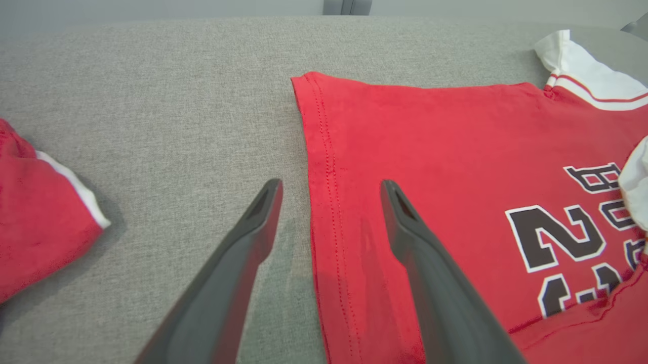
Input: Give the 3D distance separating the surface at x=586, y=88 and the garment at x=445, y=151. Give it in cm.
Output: 18.9 centimeters
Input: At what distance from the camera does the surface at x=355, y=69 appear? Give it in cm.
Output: 22.5 centimeters
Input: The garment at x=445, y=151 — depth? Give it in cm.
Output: 19.3 centimeters
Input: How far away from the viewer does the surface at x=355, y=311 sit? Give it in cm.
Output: 13.9 centimeters
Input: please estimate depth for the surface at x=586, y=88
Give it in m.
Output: 0.237 meters
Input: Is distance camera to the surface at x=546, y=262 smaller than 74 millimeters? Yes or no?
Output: no
